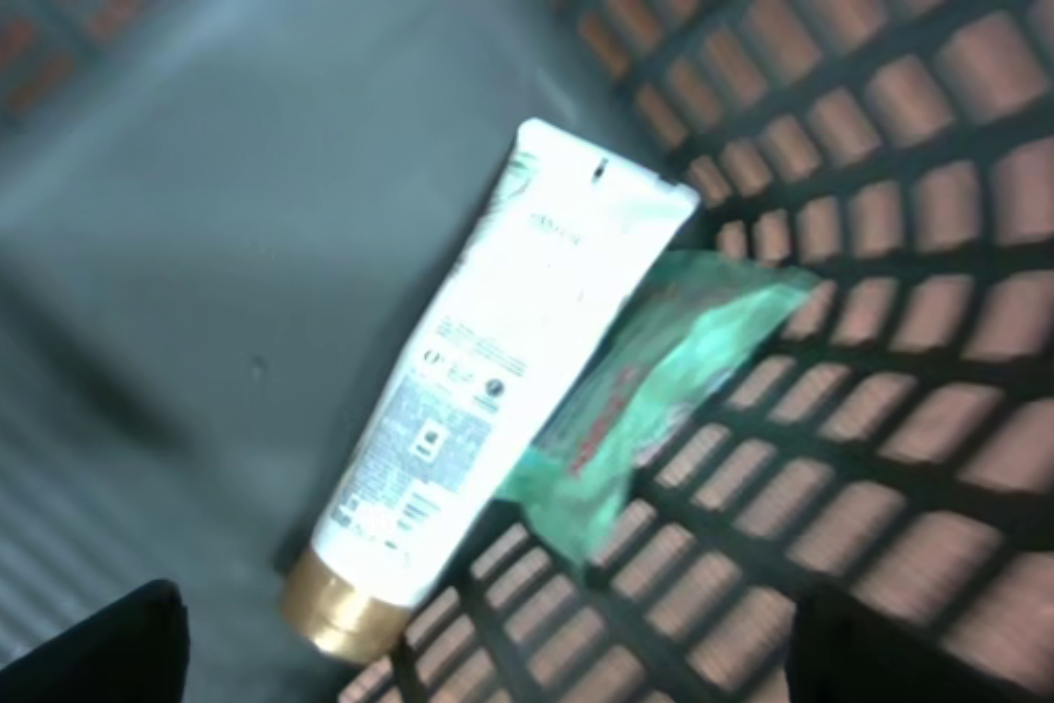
Measured side to side, is the white tube larger than 10 cm?
no

Distance, the white tube located at (584, 218) to the green packet located at (709, 304) in cm? Tell me briefly.
Close to 5.7 cm.

What size is the white tube along its longest edge in cm? Tell me briefly.
I'd guess 18.9 cm.

